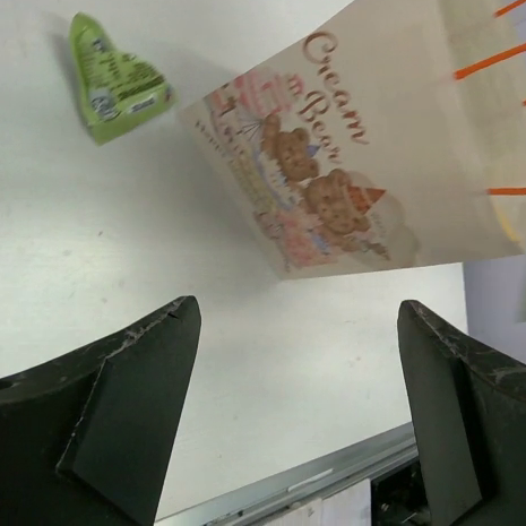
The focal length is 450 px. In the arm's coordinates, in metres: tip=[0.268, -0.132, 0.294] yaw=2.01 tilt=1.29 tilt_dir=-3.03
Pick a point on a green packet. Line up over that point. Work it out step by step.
Green packet: at (123, 91)
Spot straight below the gripper: (35, 341)
Gap right in the image ≈ 0.025 m
Gap up in the image ≈ 0.208 m
Image right, in the arm's axes = (cos(yaw), sin(yaw)) = (cos(2.01), sin(2.01)) = (-0.425, 0.905)
Image up, in the arm's axes = (-sin(yaw), cos(yaw)) = (-0.905, -0.425)
Move = gap right × image right + gap up × image up = 0.025 × (-0.425, 0.905) + 0.208 × (-0.905, -0.425) = (-0.199, -0.066) m
Goal = tip + move = (0.268, -0.132) + (-0.199, -0.066) = (0.069, -0.198) m
Length of the move = √((-0.199)² + (-0.066)²) = 0.210 m
Lined up before moving (within 0.02 m)? 0.210 ≥ 0.02, so no
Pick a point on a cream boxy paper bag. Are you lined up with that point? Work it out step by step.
Cream boxy paper bag: at (355, 149)
Spot straight below the gripper: (35, 341)
Gap right in the image ≈ 0.136 m
Gap up in the image ≈ 0.141 m
Image right, in the arm's axes = (cos(yaw), sin(yaw)) = (cos(2.01), sin(2.01)) = (-0.425, 0.905)
Image up, in the arm's axes = (-sin(yaw), cos(yaw)) = (-0.905, -0.425)
Move = gap right × image right + gap up × image up = 0.136 × (-0.425, 0.905) + 0.141 × (-0.905, -0.425) = (-0.185, 0.063) m
Goal = tip + move = (0.268, -0.132) + (-0.185, 0.063) = (0.083, -0.069) m
Length of the move = √((-0.185)² + 0.063²) = 0.195 m
Lined up (within 0.02 m)? 0.195 ≥ 0.02, so no
